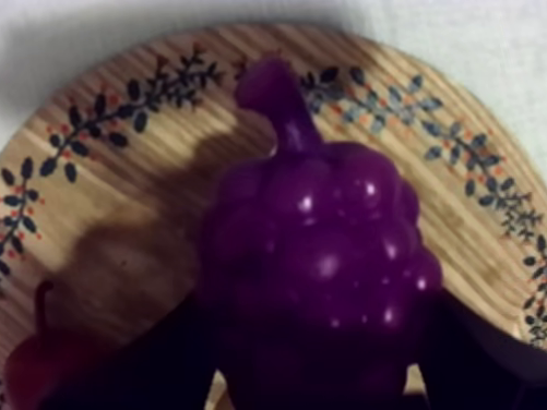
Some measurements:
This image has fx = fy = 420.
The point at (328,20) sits 0.159 m from the camera.
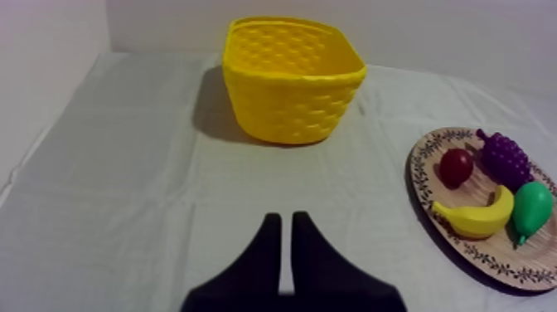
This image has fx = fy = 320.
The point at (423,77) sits 0.676 m from the camera.
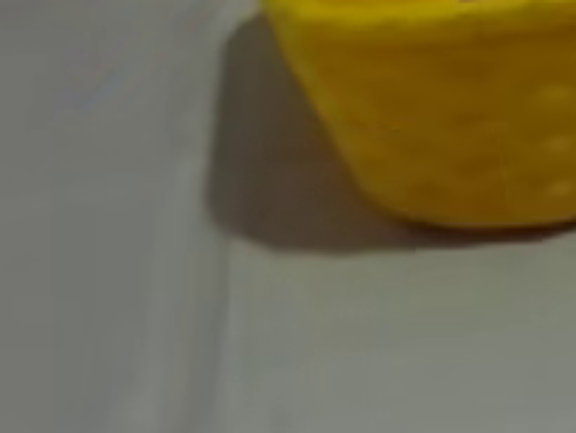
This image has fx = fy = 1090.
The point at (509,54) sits 0.370 m from the camera.
